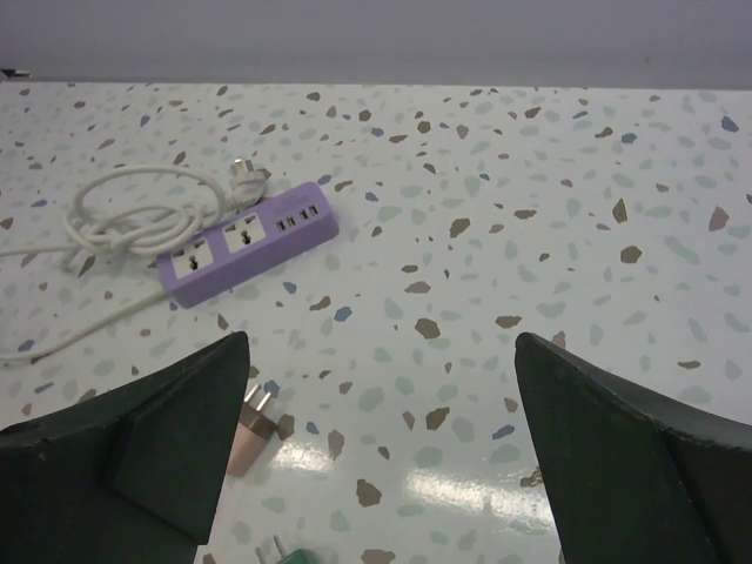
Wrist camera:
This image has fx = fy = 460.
Suppose you stand behind the camera facing the same way. Which shoulder, left or right, is the plug at column 254, row 431 closer to? Format: JSON
=> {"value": "left"}
If this image were a map with north pointing down, which of the purple power strip at column 294, row 222 or the plug at column 254, row 431 would lie further north? Format: JSON
=> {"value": "the plug"}
